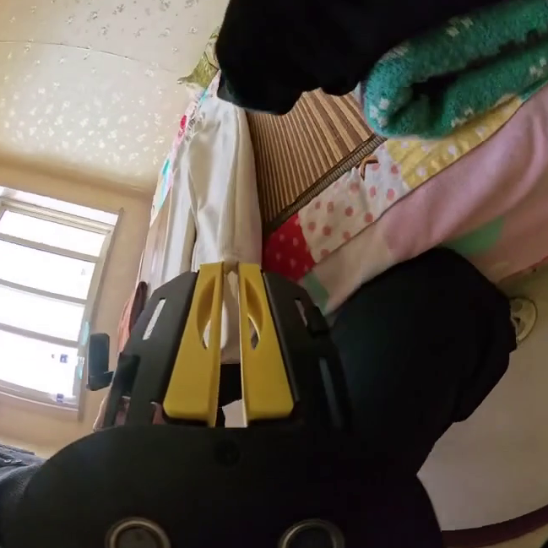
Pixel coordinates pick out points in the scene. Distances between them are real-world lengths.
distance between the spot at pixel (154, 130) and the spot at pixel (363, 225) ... 186 cm.
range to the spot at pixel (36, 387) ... 103 cm.
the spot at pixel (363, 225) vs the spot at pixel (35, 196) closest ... The spot at pixel (363, 225).
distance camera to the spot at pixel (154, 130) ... 142 cm.
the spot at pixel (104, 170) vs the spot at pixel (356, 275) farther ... The spot at pixel (104, 170).
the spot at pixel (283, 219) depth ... 26 cm.
